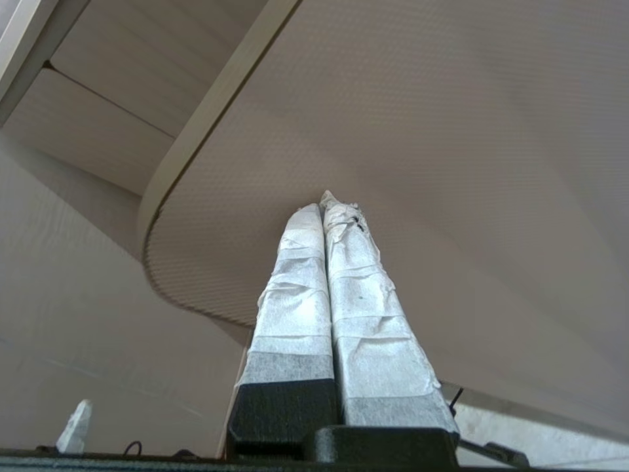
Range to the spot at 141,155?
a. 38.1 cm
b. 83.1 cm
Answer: b. 83.1 cm
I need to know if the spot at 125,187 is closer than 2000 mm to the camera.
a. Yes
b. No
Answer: a. Yes
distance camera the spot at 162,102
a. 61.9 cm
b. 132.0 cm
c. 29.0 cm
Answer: a. 61.9 cm
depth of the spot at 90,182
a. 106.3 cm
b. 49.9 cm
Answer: a. 106.3 cm
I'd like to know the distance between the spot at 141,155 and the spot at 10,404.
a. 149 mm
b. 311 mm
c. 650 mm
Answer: c. 650 mm
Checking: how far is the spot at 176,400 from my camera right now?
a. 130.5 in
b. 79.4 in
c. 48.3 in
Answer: c. 48.3 in
